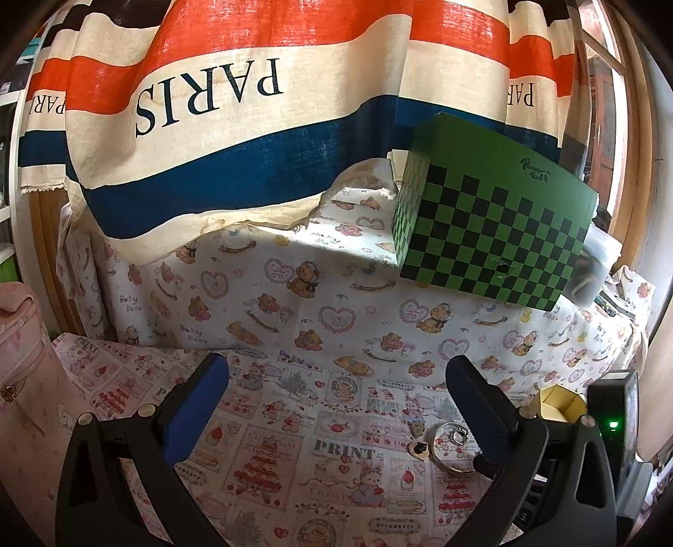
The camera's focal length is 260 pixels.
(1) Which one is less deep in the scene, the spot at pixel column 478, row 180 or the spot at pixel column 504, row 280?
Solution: spot at pixel column 478, row 180
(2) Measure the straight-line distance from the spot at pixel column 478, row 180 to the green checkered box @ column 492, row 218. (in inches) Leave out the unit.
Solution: 1.2
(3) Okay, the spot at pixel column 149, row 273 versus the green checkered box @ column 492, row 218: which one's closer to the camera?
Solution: green checkered box @ column 492, row 218
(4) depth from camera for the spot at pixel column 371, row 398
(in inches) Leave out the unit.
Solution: 9.9
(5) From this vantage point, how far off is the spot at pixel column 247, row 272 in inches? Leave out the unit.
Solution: 9.5
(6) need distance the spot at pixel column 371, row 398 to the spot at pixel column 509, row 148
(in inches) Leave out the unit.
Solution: 10.4
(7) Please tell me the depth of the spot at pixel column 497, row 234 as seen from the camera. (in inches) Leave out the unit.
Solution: 6.7
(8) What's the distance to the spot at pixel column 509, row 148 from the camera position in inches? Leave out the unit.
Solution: 5.4
